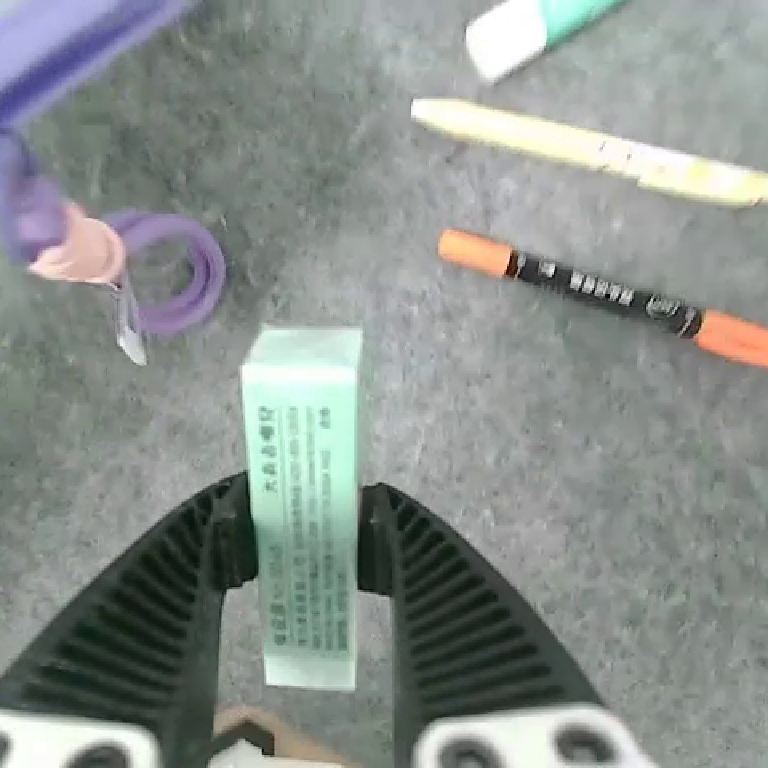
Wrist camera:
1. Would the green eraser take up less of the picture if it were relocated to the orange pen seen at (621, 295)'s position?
yes
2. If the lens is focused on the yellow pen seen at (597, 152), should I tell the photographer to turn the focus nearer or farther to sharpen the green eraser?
nearer
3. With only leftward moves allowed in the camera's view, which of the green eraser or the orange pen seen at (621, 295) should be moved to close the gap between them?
the orange pen
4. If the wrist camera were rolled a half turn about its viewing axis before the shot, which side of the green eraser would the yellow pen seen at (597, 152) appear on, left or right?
left
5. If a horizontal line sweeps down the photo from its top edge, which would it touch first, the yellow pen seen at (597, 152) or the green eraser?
the yellow pen
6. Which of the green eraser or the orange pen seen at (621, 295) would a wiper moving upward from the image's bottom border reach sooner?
the green eraser
